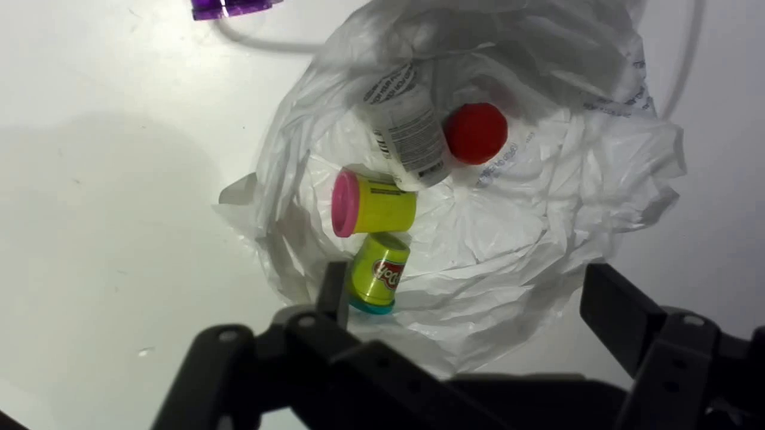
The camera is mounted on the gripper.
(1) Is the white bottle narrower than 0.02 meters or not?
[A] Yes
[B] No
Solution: B
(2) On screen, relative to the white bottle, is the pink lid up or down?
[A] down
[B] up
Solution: A
